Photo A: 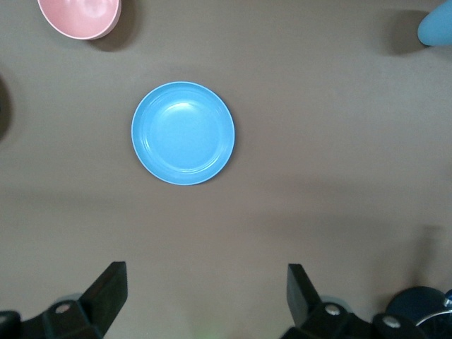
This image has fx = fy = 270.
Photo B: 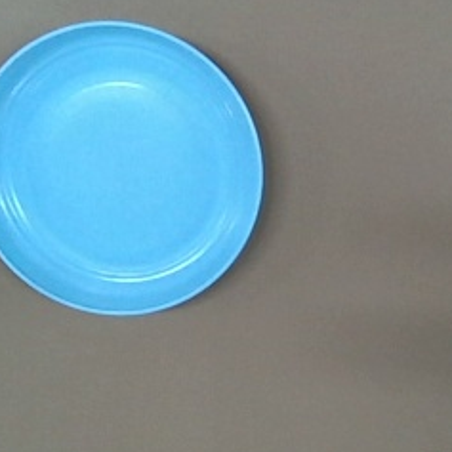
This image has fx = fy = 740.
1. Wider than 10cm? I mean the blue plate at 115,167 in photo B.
yes
